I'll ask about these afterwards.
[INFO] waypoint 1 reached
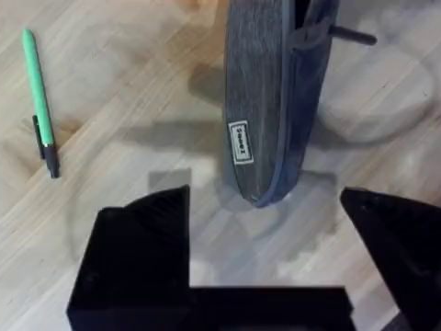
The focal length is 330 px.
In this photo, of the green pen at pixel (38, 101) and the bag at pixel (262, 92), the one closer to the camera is the bag.
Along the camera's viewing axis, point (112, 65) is thirty-two centimetres out.
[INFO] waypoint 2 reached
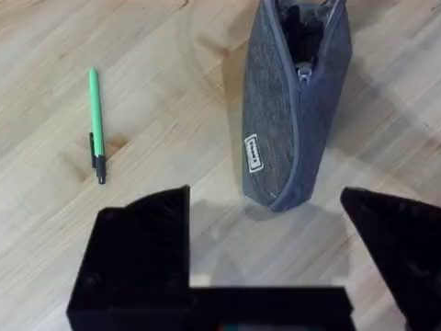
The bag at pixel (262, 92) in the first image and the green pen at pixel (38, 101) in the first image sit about twenty-one centimetres from each other.
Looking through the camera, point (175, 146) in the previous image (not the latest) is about thirty-three centimetres away.
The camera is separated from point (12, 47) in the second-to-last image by thirty-one centimetres.
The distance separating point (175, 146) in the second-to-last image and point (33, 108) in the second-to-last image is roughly fourteen centimetres.
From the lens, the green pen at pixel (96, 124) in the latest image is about thirty-nine centimetres away.
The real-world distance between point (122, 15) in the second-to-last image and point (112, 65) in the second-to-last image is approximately five centimetres.
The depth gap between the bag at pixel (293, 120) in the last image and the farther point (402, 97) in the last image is ten centimetres.
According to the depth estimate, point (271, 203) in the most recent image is thirty-four centimetres from the camera.
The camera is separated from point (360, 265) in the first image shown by thirty-five centimetres.
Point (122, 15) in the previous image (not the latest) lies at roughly thirty-two centimetres from the camera.
